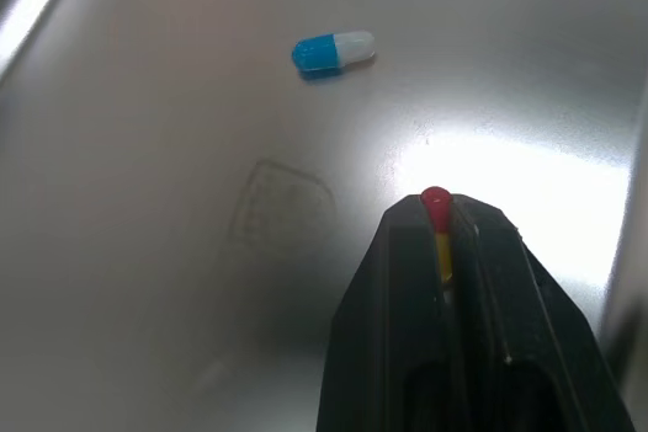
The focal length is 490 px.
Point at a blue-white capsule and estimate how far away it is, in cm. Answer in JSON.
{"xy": [324, 53], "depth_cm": 11.7}
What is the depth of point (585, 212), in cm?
10.6
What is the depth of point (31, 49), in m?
0.130
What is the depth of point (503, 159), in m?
0.113
